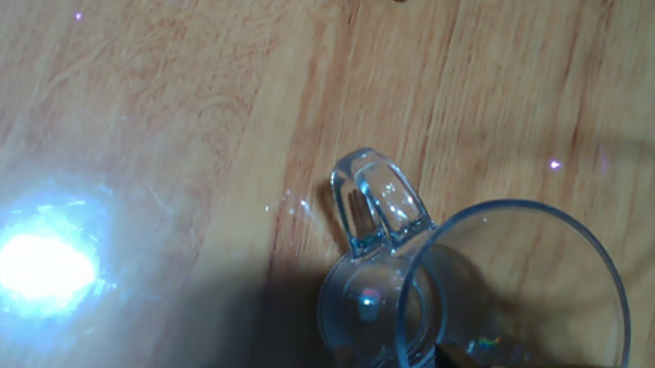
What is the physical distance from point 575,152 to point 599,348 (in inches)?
6.88

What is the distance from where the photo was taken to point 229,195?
0.331 meters

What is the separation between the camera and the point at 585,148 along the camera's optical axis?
403mm

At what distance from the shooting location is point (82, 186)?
1.014ft

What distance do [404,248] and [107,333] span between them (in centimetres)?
15.5

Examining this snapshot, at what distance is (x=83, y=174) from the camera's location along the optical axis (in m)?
0.310

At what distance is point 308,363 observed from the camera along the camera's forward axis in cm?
33.1

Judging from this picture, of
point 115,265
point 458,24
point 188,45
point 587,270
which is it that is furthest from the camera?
point 458,24

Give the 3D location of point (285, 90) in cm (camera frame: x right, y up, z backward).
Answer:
(-2.3, 5.1, -34.9)

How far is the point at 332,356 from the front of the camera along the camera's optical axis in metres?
0.336

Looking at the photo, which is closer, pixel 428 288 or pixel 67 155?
pixel 67 155

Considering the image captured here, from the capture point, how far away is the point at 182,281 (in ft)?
1.041

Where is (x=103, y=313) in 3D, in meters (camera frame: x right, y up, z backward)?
(-0.109, -0.063, -0.303)

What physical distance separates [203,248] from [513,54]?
21.9cm

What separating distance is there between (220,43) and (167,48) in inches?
1.12

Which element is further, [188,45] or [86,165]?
[188,45]

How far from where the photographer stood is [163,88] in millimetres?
328

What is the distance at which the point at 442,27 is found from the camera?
1.258 ft

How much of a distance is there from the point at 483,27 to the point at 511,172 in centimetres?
8.8

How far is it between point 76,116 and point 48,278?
3.19 inches

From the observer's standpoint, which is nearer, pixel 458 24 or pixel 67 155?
pixel 67 155

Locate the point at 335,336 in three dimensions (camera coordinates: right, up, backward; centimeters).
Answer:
(0.4, -8.0, -33.1)

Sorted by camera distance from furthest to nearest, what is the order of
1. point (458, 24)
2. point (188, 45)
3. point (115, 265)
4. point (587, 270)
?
point (458, 24) → point (188, 45) → point (115, 265) → point (587, 270)
